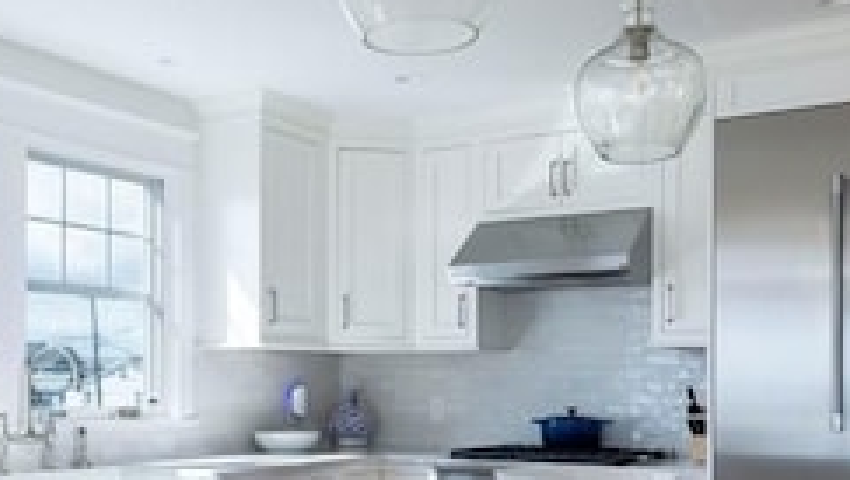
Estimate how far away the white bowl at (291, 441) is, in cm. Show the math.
Opposite edges: (253, 441), (321, 441)
True size ≈ 30.3 cm
Apparent size = 321 − 253 = 68 px
Focal length ≈ 1140 px
Depth = focal length × true size ÷ apparent size = 1140 × 30.3 ÷ 68 = 508.0 cm
